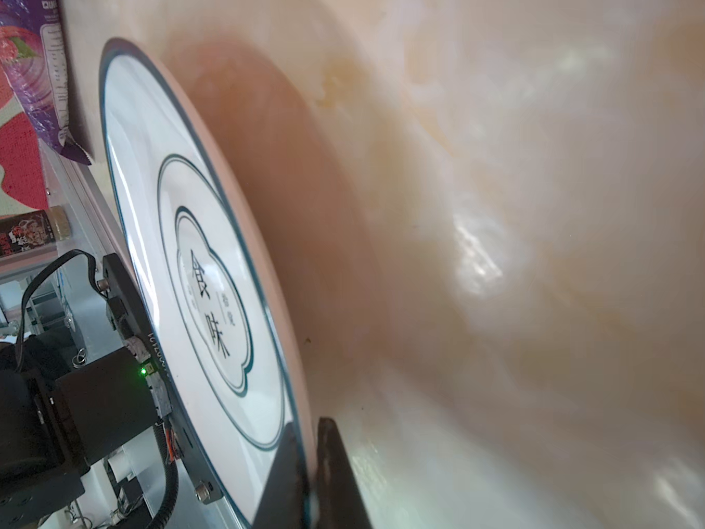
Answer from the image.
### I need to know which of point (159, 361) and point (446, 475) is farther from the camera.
point (159, 361)

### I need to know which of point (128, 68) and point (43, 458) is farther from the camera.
point (43, 458)

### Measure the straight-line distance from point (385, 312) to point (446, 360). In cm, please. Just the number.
1.8

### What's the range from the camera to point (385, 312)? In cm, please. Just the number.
9.6

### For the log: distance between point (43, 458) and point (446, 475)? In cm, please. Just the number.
21.4

